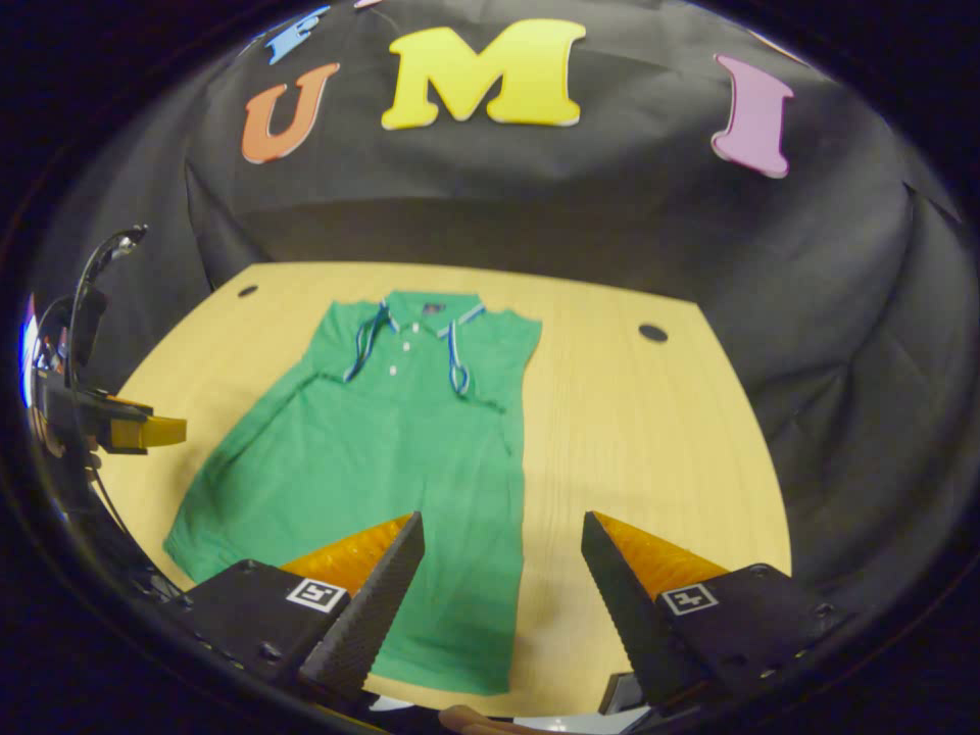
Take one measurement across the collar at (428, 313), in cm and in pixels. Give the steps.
Physical span ≈ 14.4 cm
Opposite edges: (388, 312), (476, 316)
Span in the image = sqrt((476 - 388)^2 + (316 - 312)^2) = 88 px
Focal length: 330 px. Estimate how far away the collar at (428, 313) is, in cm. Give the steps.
Distance from the camera = focal length * physical span / span in the image = 330 * 14.4 / 88 = 54.0 cm
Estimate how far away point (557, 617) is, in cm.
20.2
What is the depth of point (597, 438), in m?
0.357
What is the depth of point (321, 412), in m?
0.327
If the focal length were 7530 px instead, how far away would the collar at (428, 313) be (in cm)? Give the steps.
Distance from the camera = focal length * physical span / span in the image = 7530 * 14.4 / 88 = 1232.2 cm
